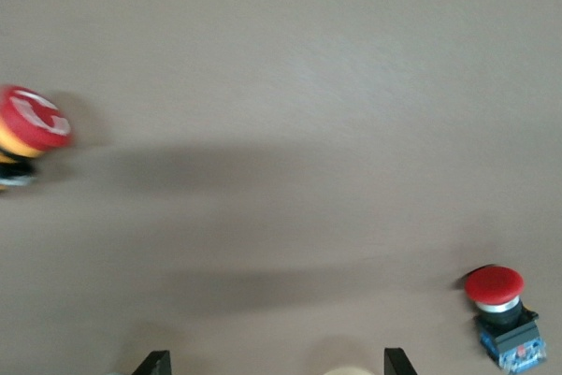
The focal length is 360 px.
- How far apart sideways are the gripper tips and the red-capped push button at (30, 115), and in what direction (millimetres)?
= left by 136
- Along the approach axis only, how far from the fingertips to the red-capped push button at (30, 115) (millimetres)?
= 45
- Please tell me if, in the camera image, the end effector must shift up or down to be aimed at the red-capped push button at (30, 115).
= up
